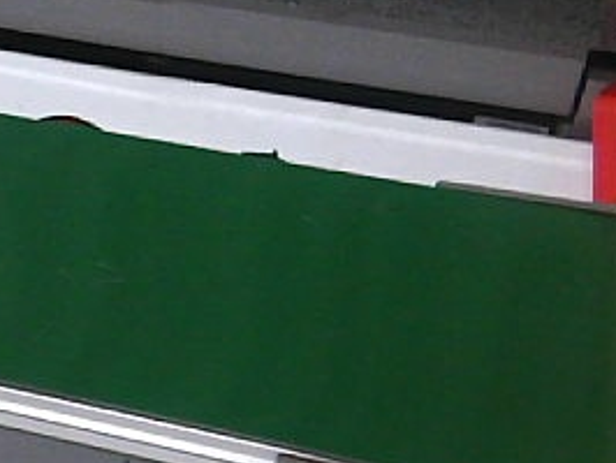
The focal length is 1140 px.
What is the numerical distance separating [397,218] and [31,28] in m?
0.304

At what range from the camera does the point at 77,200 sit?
0.446 m

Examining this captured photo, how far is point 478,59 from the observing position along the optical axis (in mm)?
619

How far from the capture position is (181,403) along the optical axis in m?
0.370

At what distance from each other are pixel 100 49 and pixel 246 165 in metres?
0.224

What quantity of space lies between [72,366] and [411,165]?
0.273 m

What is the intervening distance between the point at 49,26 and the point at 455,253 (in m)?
0.322

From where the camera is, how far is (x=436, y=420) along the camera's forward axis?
1.228 feet

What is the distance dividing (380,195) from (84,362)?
0.476 feet

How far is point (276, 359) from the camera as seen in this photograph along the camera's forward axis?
15.30 inches

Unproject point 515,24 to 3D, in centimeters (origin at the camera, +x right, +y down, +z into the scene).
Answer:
(9.9, -10.0, 58.9)

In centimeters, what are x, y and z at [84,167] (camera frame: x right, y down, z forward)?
(-9.1, -2.6, 46.2)

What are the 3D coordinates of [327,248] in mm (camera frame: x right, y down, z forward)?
(7, 7, 436)

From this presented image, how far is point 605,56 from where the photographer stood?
611mm

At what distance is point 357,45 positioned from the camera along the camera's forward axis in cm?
62.7

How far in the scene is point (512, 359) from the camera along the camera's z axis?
0.398 metres

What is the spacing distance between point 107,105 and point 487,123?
205 millimetres

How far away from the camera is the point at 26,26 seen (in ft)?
2.157
